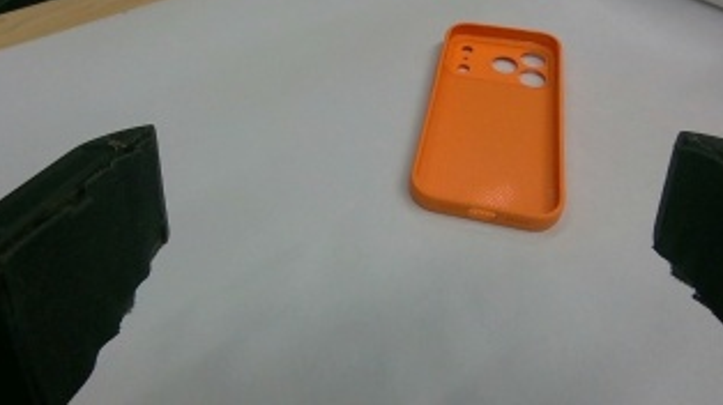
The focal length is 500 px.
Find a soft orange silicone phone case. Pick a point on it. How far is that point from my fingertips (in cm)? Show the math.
Where the fingertips would meet: pixel (406, 162), depth ≈ 11.4 cm
Soft orange silicone phone case: pixel (486, 171), depth ≈ 26.3 cm
Ahead = object depth − fingertip depth = 26.3 − 11.4 = 14.9 cm
Right of the fingertips ≈ 5.5 cm
Down from the fingertips ≈ 1.4 cm
Distance = √(ahead² + right² + down²) = √(14.9² + 5.5² + 1.4²) = 15.9 cm
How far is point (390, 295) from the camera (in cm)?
21.4
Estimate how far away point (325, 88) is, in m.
0.32
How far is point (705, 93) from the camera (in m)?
0.31
